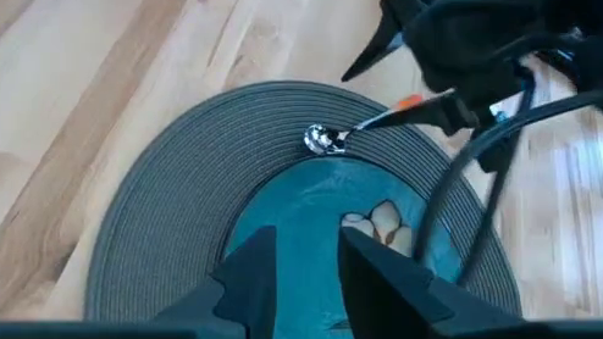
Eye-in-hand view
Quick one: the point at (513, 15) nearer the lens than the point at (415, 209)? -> yes
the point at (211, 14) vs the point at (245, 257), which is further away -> My answer is the point at (211, 14).
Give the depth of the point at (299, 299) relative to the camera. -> Its depth is about 0.287 metres.
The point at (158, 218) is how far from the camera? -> About 0.264 metres.
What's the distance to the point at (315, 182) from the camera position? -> Maybe 0.330 metres.
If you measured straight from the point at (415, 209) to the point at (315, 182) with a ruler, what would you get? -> My estimate is 0.103 metres.
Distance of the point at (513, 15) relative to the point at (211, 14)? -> Somewhere around 0.235 metres.
